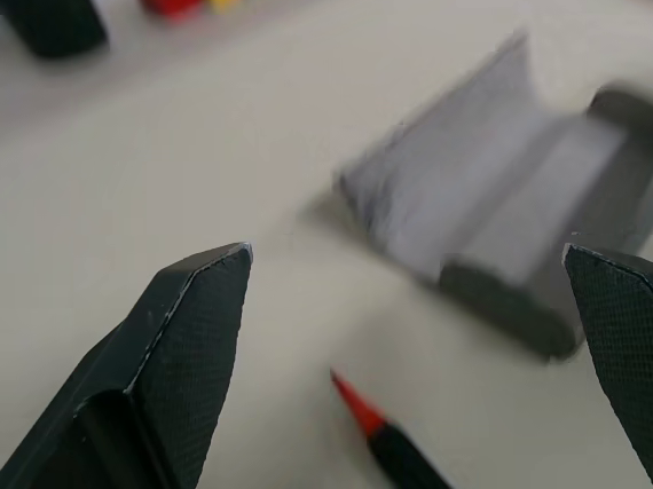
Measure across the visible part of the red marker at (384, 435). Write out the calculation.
True size ≈ 1.1 cm
Edges: (370, 448), (396, 426)
Apparent size = √((396 − 370)² + (448 − 426)²) = 34 px
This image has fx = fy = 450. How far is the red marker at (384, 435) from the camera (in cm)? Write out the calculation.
Distance = focal length × true size ÷ apparent size = 450 × 1.1 ÷ 34 = 14.6 cm
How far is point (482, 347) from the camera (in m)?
0.169
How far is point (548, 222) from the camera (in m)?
0.210
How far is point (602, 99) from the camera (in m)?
0.240
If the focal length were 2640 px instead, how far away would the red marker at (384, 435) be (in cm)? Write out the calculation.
Distance = focal length × true size ÷ apparent size = 2640 × 1.1 ÷ 34 = 85.4 cm
